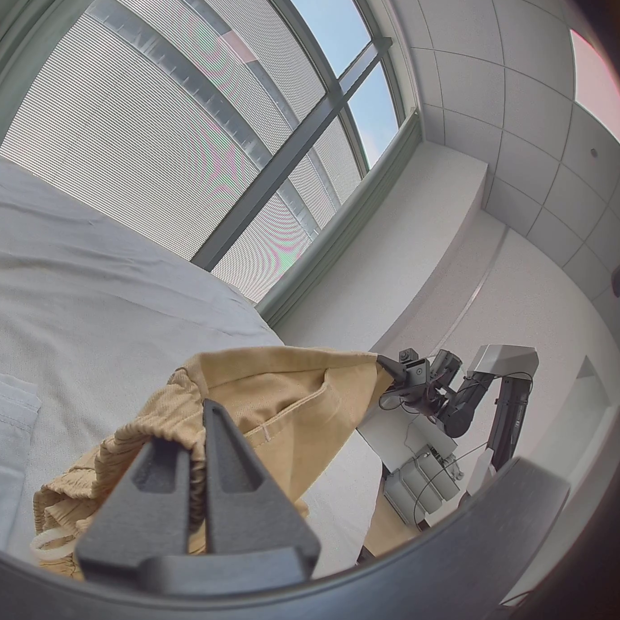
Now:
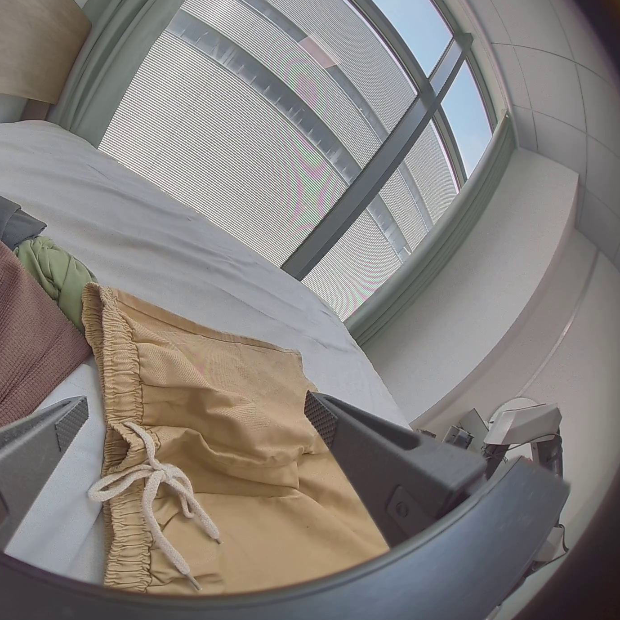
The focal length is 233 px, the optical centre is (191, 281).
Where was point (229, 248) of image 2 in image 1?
[133, 249]
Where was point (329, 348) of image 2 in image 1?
[235, 335]
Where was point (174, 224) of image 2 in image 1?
[73, 232]
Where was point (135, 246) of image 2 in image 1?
[28, 265]
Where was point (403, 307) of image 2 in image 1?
[310, 287]
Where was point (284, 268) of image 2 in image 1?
[198, 254]
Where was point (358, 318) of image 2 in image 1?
[268, 300]
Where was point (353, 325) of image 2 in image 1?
[265, 307]
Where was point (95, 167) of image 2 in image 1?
out of view
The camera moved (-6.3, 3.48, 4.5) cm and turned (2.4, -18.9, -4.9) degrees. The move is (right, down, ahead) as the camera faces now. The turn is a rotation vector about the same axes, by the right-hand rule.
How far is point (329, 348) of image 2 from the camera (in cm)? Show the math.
In image 1: (235, 335)
Lens distortion: too large to triangulate
Depth by eye ≈ 72.6 cm
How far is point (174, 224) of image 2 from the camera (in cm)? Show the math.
In image 1: (73, 232)
Lens distortion: too large to triangulate
Depth by eye ≈ 70.2 cm
